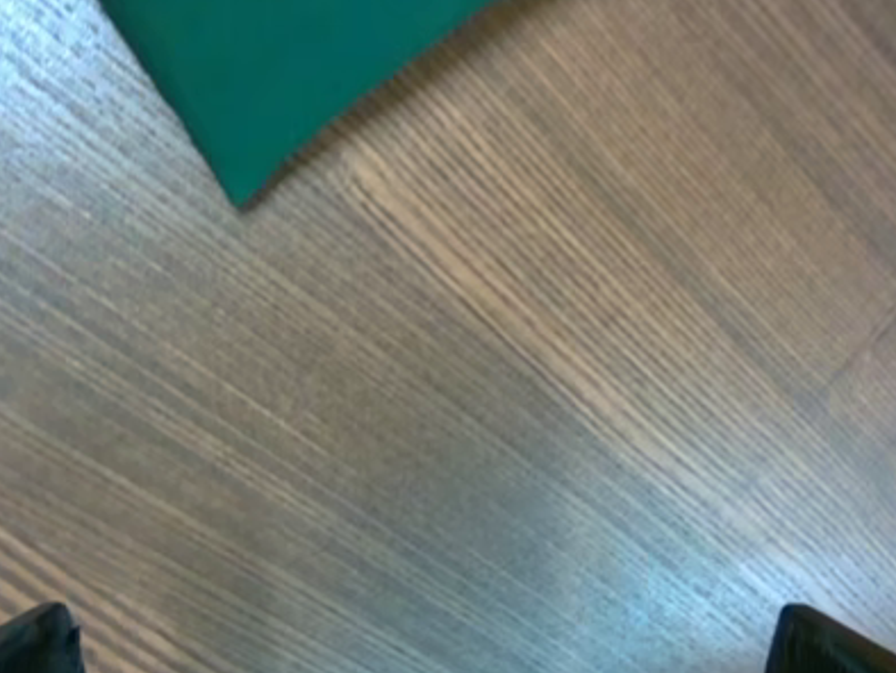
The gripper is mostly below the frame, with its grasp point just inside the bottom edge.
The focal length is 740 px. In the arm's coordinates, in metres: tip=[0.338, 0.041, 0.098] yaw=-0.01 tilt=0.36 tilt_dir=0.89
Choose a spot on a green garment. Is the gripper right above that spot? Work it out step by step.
Green garment: at (264, 46)
Going straight down, the gripper lands at: (333, 434)
Gap right in the image ≈ -0.017 m
Gap up in the image ≈ 0.092 m
Image right, in the arm's axes = (cos(yaw), sin(yaw)) = (cos(-0.01), sin(-0.01)) = (1.000, -0.010)
Image up, in the arm's axes = (-sin(yaw), cos(yaw)) = (0.010, 1.000)
Move = gap right × image right + gap up × image up = -0.017 × (1.000, -0.010) + 0.092 × (0.010, 1.000) = (-0.016, 0.092) m
Goal = tip + move = (0.338, 0.041) + (-0.016, 0.092) = (0.322, 0.133) m
Length of the move = √((-0.016)² + 0.092²) = 0.093 m
Lined up (within 0.02 m)? 0.093 ≥ 0.02, so no
